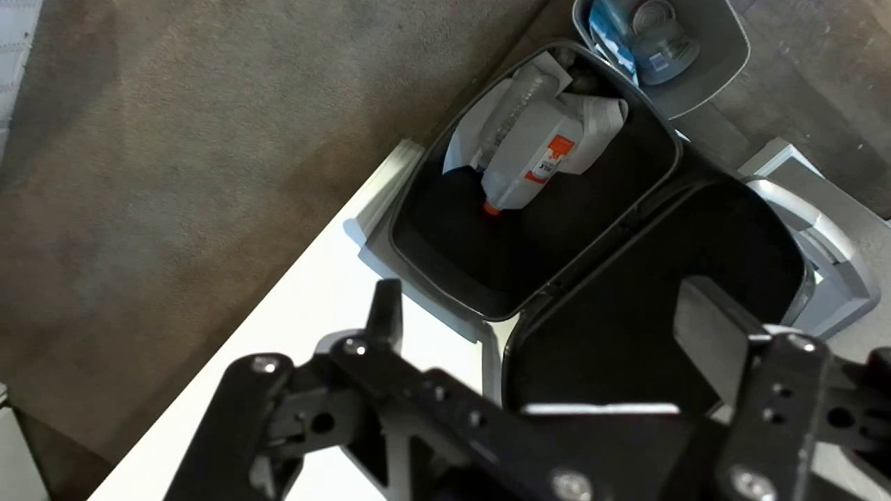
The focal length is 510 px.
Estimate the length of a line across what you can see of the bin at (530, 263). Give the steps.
Actual size ≈ 37.5 cm
Opposite edges: (509, 344), (685, 148)
Apparent size = sqrt((685 - 509)^2 + (344 - 148)^2) = 263 px
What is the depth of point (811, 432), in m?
0.083
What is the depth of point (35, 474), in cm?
168.5
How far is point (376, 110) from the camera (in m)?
1.249
